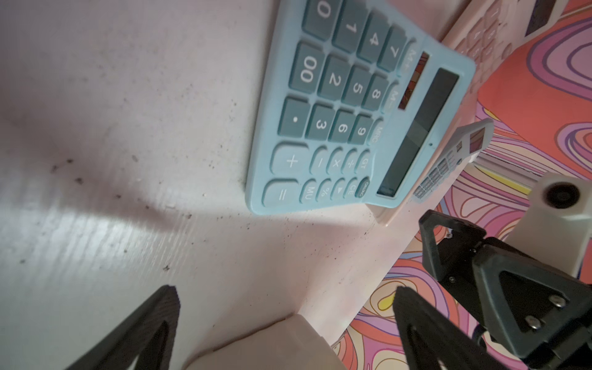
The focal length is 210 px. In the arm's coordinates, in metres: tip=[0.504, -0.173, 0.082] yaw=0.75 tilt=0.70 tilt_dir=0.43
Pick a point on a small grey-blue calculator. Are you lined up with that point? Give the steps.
Small grey-blue calculator: at (364, 85)
Where the gripper would land if lowered vertically: (236, 215)
Gap right in the picture ≈ 0.080 m
Gap up in the picture ≈ 0.066 m
Picture right, in the arm's axes = (cos(yaw), sin(yaw)) = (cos(0.75), sin(0.75)) = (0.732, 0.682)
Picture up, in the arm's axes = (-sin(yaw), cos(yaw)) = (-0.682, 0.732)
Move = gap right × picture right + gap up × picture up = 0.080 × (0.732, 0.682) + 0.066 × (-0.682, 0.732) = (0.014, 0.103) m
New position = tip + move = (0.504, -0.173) + (0.014, 0.103) = (0.518, -0.070) m
Length of the move = √(0.014² + 0.103²) = 0.104 m
Lined up (within 0.02 m)? 0.104 ≥ 0.02, so no
